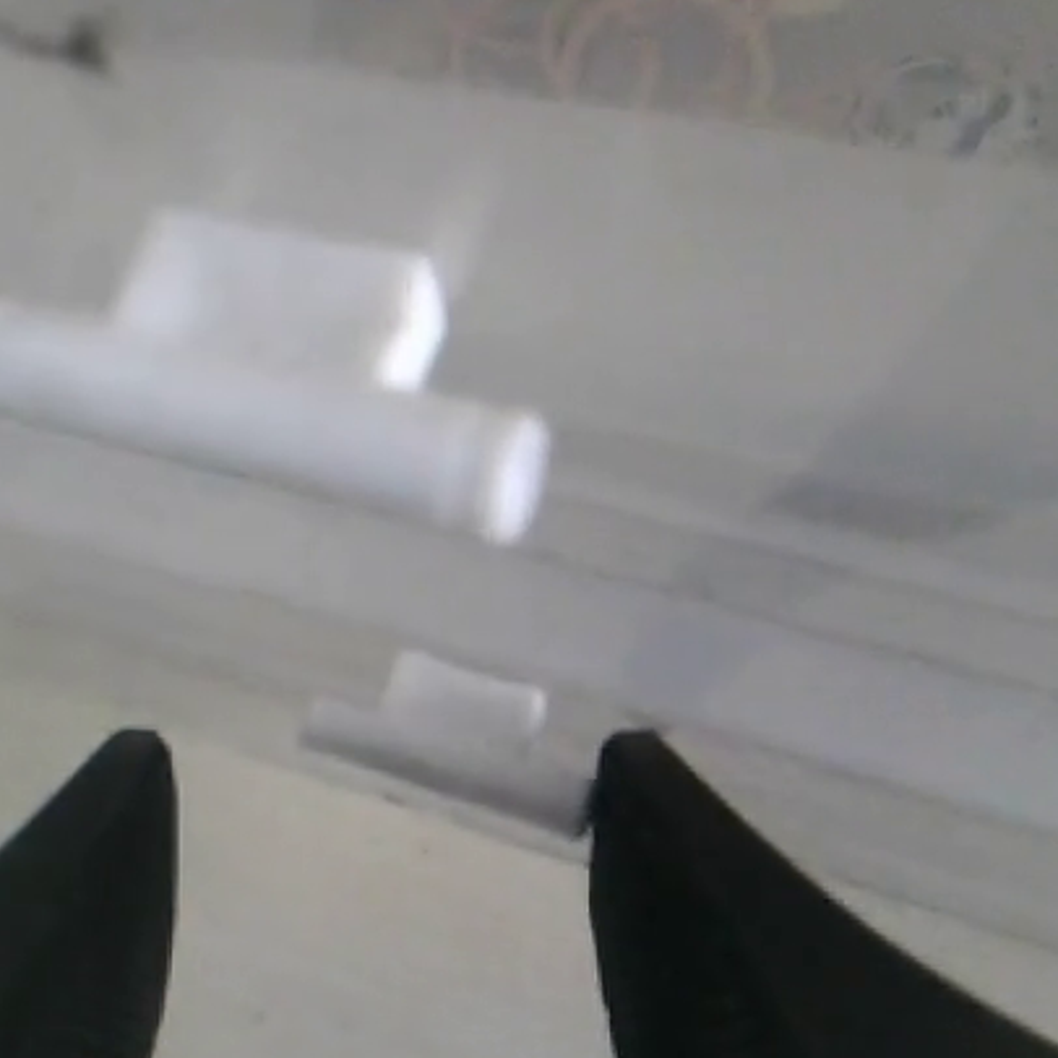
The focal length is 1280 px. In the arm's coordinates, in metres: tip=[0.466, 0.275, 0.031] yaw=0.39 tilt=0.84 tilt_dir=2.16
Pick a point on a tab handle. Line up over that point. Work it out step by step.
Tab handle: pixel (254, 413)
Going straight down, the gripper lands at: (396, 815)
Gap right in the picture ≈ 0.007 m (measured in the arm's xy plane; from this camera angle, the point appears left of the landing spot)
Gap up in the picture ≈ 0.004 m
Picture right, in the arm's axes = (cos(yaw), sin(yaw)) = (cos(0.39), sin(0.39)) = (0.925, 0.380)
Picture up, in the arm's axes = (-sin(yaw), cos(yaw)) = (-0.380, 0.925)
Move = gap right × picture right + gap up × picture up = 0.007 × (0.925, 0.380) + 0.004 × (-0.380, 0.925) = (0.005, 0.006) m
Goal = tip + move = (0.466, 0.275) + (0.005, 0.006) = (0.471, 0.281) m
Length of the move = √(0.005² + 0.006²) = 0.008 m
Lined up before the move (within 0.02 m)? 0.008 < 0.02, so yes
